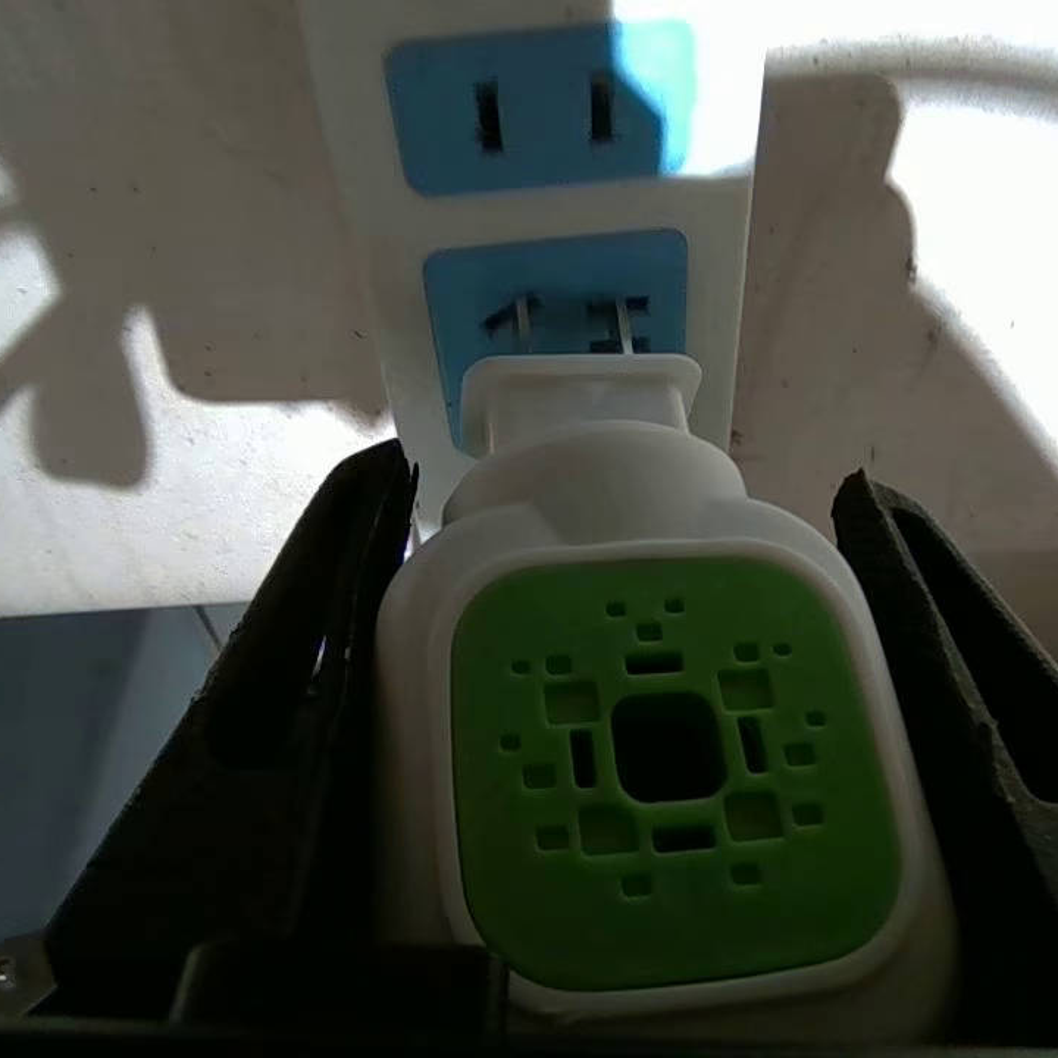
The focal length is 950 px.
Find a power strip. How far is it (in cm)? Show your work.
Location: (545, 178)
Edge pixels: (365, 264), (753, 169)
Size in the image = √((753 − 365)² + (264 − 169)²) = 399 px
True size ≈ 5.0 cm
Distance from the camera = focal length × true size / size in the image = 950 × 5.0 / 399 = 11.9 cm
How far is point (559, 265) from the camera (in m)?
0.124
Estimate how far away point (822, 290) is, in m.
0.161
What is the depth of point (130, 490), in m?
0.174
